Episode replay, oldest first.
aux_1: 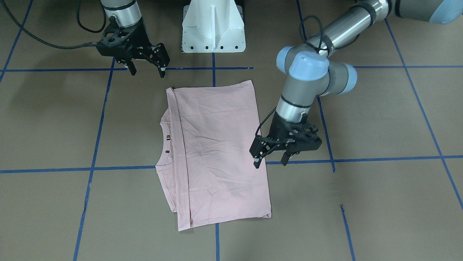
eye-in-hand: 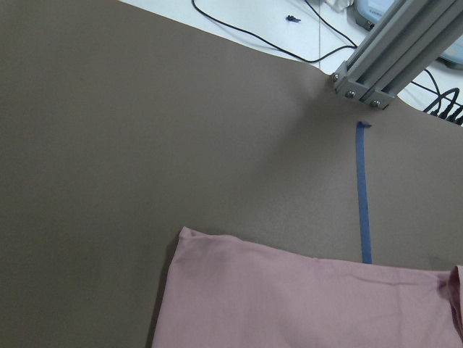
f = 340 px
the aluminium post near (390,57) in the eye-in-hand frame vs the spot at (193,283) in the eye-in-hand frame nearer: the spot at (193,283) in the eye-in-hand frame
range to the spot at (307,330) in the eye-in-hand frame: 250 mm
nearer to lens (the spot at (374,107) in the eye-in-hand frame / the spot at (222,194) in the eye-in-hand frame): the spot at (222,194) in the eye-in-hand frame
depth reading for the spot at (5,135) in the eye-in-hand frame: 248 mm
